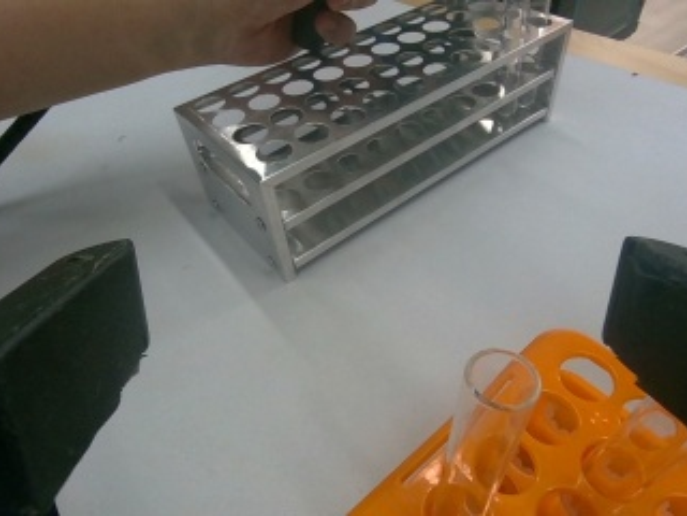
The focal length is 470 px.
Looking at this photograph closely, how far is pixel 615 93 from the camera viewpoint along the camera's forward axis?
0.377m

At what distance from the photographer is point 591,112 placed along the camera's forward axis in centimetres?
36.0

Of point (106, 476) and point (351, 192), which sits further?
point (351, 192)

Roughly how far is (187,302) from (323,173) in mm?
106

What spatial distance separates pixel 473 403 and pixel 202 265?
0.735ft

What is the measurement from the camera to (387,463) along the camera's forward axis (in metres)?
0.194

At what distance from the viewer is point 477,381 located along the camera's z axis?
10.0cm

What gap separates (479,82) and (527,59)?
0.045m

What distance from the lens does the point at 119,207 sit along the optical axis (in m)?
0.331

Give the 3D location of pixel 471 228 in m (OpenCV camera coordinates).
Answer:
(0.078, -0.018, 0.285)

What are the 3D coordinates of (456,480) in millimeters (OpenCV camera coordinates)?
(28, 55, 116)

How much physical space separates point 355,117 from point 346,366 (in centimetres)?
13.0

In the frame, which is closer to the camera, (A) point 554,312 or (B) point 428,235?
(A) point 554,312

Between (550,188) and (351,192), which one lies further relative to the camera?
(550,188)

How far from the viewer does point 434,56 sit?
286 millimetres

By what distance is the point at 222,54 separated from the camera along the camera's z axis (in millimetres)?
294

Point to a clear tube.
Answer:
[486,428]

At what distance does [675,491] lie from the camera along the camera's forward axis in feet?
0.443
